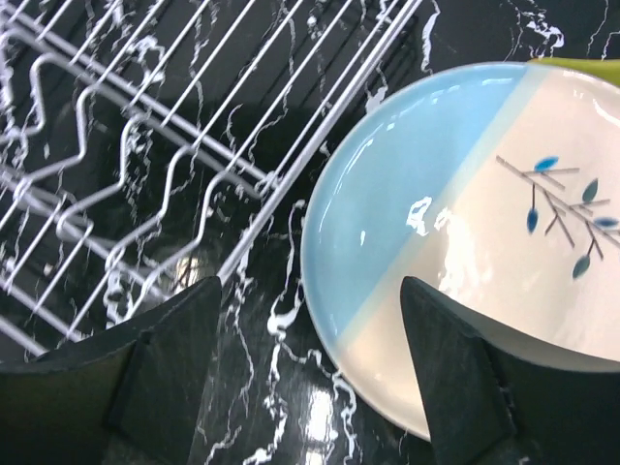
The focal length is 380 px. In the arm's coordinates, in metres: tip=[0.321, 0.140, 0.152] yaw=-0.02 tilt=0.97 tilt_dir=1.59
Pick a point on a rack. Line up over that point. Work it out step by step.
Rack: at (35, 34)
Where the gripper would land: (318, 282)
Gap right in the image ≈ -0.235 m
Gap up in the image ≈ 0.202 m
Image right, in the arm's axes = (cos(yaw), sin(yaw)) = (cos(-0.02), sin(-0.02)) = (1.000, -0.020)
Image up, in the arm's axes = (-sin(yaw), cos(yaw)) = (0.020, 1.000)
Move = gap right * image right + gap up * image up = -0.235 * (1.000, -0.020) + 0.202 * (0.020, 1.000) = (-0.231, 0.207) m
Goal = tip + move = (0.321, 0.140) + (-0.231, 0.207) = (0.090, 0.347) m
Length of the move = sqrt((-0.231)^2 + 0.207^2) = 0.310 m
Lined up to begin with (within 0.02 m)? 0.310 >= 0.02, so no
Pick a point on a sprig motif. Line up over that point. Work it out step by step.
Sprig motif: at (605, 225)
Where the gripper would land: (318, 282)
Gap right in the image ≈ 0.151 m
Gap up in the image ≈ 0.029 m
Image right, in the arm's axes = (cos(yaw), sin(yaw)) = (cos(-0.02), sin(-0.02)) = (1.000, -0.020)
Image up, in the arm's axes = (-sin(yaw), cos(yaw)) = (0.020, 1.000)
Move = gap right * image right + gap up * image up = 0.151 * (1.000, -0.020) + 0.029 * (0.020, 1.000) = (0.152, 0.026) m
Goal = tip + move = (0.321, 0.140) + (0.152, 0.026) = (0.473, 0.166) m
Length of the move = sqrt(0.152^2 + 0.026^2) = 0.154 m
Lined up to begin with (within 0.02 m)? 0.154 >= 0.02, so no
